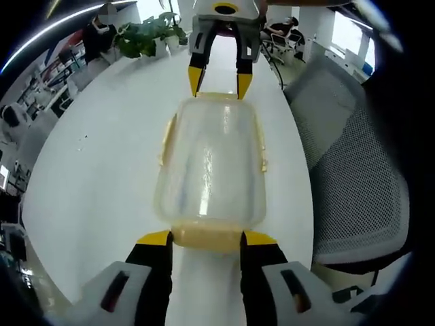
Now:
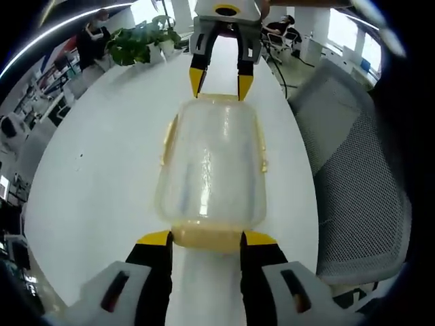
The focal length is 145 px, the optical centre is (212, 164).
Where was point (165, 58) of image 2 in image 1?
[170, 52]
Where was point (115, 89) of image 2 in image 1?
[121, 79]
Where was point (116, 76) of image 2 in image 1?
[122, 68]
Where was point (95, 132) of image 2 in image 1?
[101, 116]
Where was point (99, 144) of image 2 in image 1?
[104, 125]
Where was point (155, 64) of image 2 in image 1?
[160, 58]
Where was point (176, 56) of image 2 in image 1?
[180, 51]
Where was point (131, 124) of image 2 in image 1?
[136, 108]
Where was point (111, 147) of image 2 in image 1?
[116, 127]
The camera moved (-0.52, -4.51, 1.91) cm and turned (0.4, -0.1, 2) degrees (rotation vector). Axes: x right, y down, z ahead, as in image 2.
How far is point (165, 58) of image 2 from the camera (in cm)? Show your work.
Match in image 1: (170, 52)
Lens distortion: too large to triangulate
Depth by eye ≈ 57.8 cm
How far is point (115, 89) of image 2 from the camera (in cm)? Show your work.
Match in image 1: (121, 79)
Lens distortion: too large to triangulate
Depth by eye ≈ 49.0 cm
